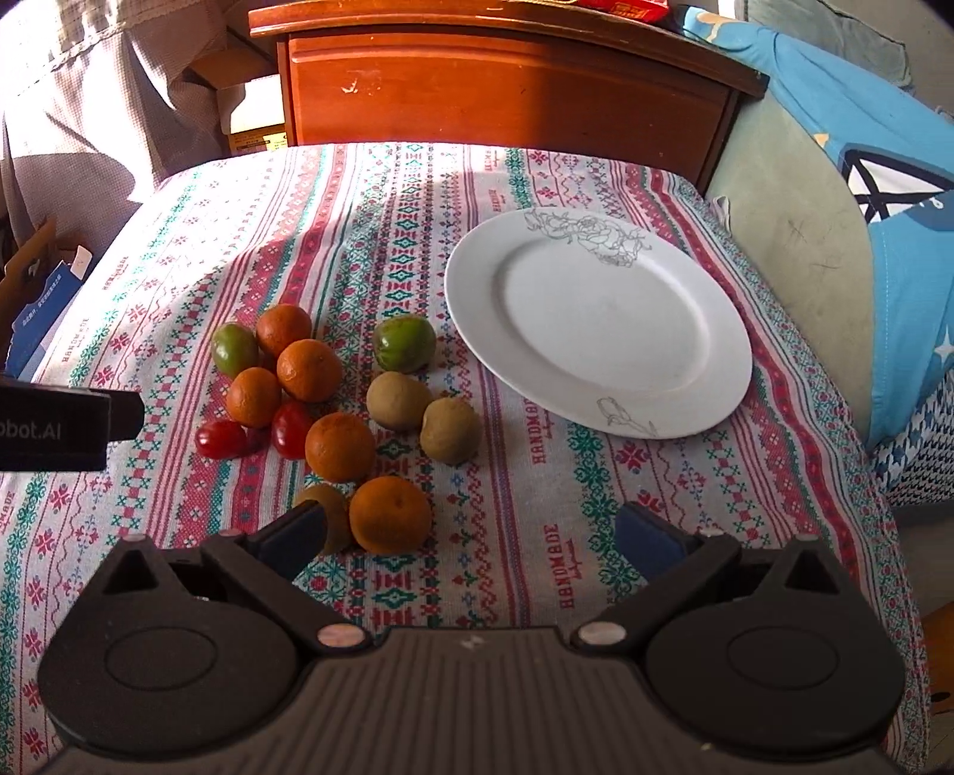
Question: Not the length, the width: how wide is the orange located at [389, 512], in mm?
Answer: about 32 millimetres

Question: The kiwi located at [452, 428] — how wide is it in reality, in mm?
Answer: about 25 millimetres

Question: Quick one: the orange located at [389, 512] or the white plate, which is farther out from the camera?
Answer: the white plate

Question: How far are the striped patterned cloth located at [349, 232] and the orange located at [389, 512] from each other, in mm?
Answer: about 219 millimetres

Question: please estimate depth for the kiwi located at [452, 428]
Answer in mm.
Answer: about 188 millimetres

